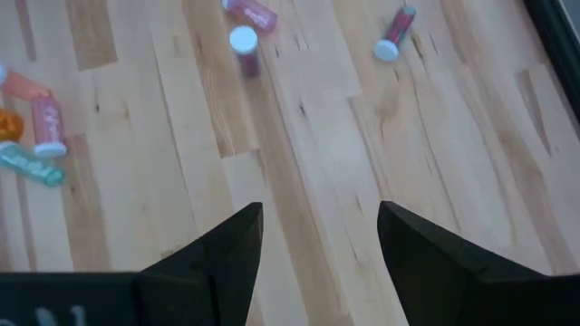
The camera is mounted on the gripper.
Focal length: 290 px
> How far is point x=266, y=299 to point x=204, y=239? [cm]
26cm
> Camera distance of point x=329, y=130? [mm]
328mm
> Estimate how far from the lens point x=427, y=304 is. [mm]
72mm
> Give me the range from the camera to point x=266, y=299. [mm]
300mm
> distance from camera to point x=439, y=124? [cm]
33cm
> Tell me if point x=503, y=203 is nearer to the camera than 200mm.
no
